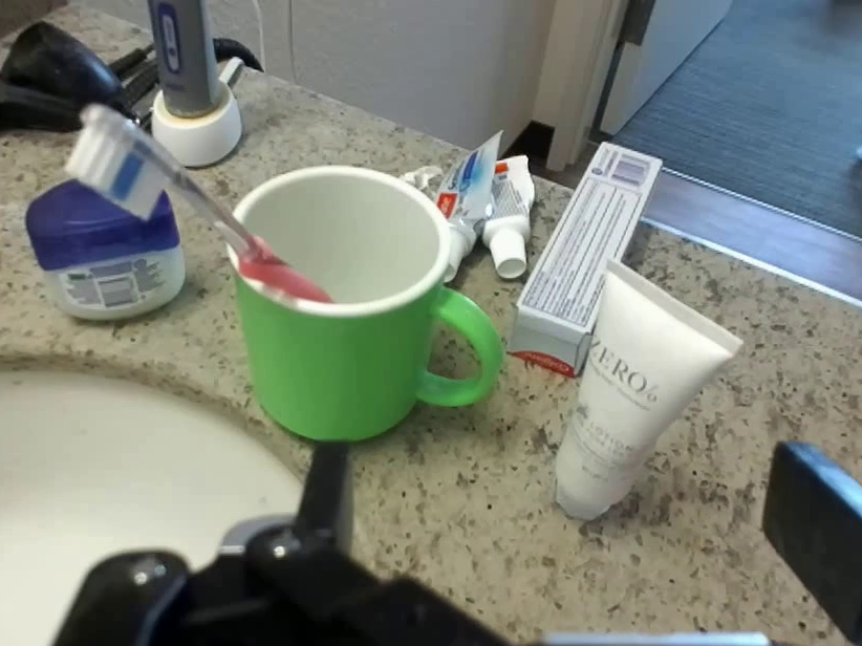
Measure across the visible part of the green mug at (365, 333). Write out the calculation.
Actual size: about 10.2 cm
Opposite edges: (309, 168), (397, 424)
Size in the image = sqrt((397 - 309)^2 + (424 - 168)^2) = 271 px
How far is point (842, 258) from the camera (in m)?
1.687
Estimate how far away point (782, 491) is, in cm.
15.4
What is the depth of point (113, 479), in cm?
32.7
